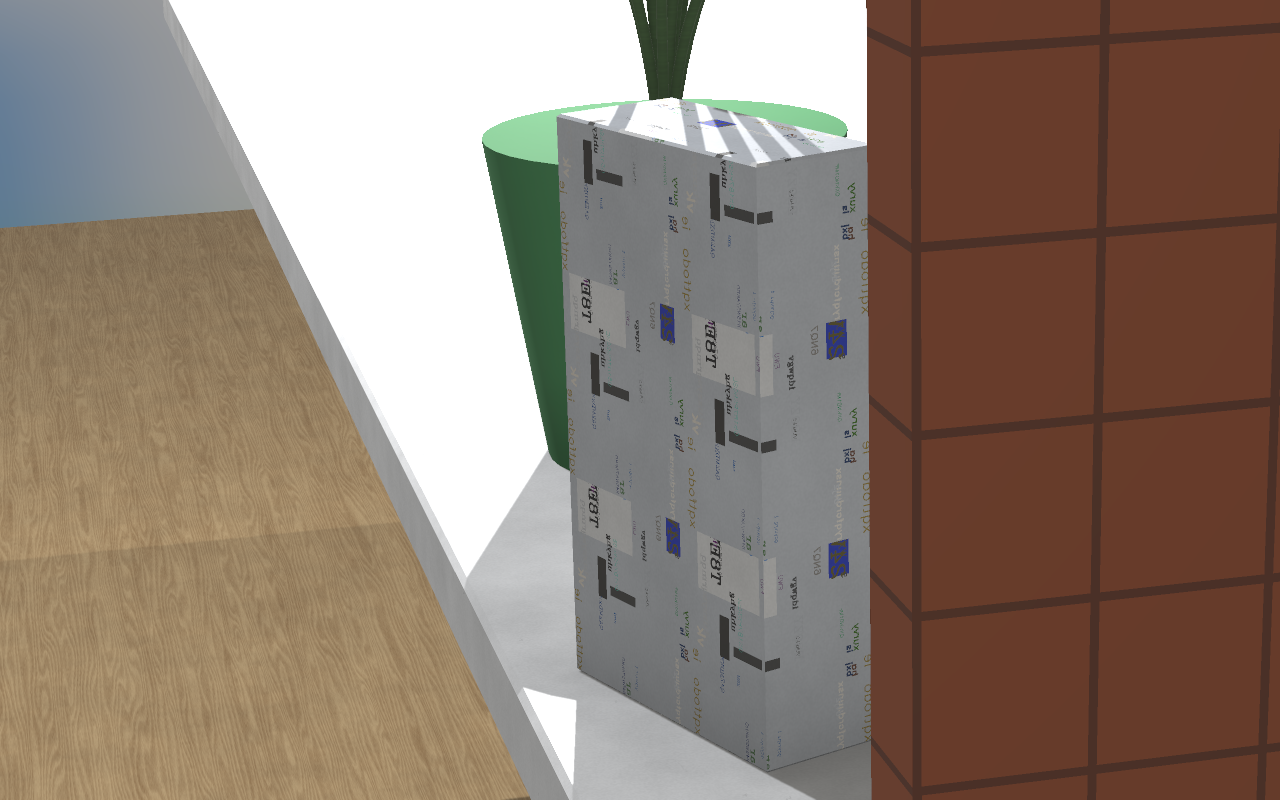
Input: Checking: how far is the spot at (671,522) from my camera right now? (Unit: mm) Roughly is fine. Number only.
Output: 782
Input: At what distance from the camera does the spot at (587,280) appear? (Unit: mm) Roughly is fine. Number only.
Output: 796
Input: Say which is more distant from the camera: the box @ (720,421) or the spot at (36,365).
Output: spot at (36,365)
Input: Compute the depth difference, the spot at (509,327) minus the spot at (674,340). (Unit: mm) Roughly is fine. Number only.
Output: 468
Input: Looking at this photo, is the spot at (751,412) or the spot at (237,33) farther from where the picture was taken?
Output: spot at (237,33)
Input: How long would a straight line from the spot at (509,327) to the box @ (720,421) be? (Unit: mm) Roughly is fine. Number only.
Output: 488
